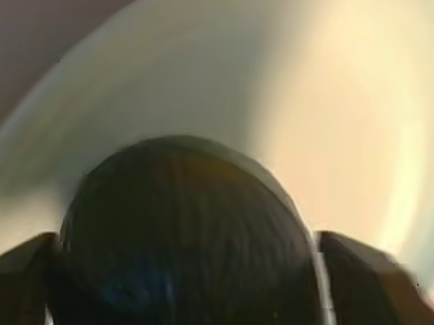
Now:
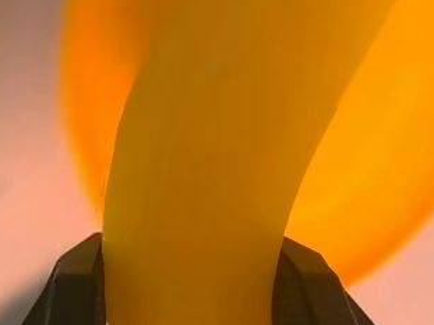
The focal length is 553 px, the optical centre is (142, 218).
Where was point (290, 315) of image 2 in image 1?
on the gripper
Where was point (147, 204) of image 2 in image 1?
out of view
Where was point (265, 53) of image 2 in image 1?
out of view
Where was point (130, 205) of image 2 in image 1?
out of view
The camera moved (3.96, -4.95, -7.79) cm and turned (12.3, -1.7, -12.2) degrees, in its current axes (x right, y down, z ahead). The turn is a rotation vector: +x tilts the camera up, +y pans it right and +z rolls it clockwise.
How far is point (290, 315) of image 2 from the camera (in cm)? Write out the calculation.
Same point in image 1: it moves with the camera, so can't triangulate
Depth ≈ 10.6 cm
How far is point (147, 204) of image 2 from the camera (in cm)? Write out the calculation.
Same point in image 1: out of view, so can't triangulate
Depth ≈ 10.4 cm
